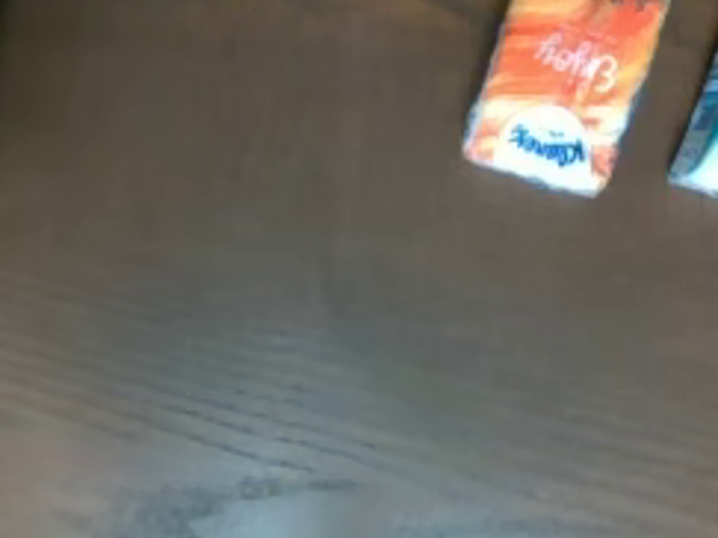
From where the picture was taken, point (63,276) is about 0.387 m away.
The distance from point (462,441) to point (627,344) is 0.075 m.
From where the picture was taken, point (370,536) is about 0.382 m away.
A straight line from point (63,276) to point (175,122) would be 0.076 m long.
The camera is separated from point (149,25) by 0.380 m.
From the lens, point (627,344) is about 0.371 m away.
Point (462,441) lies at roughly 0.377 m from the camera.
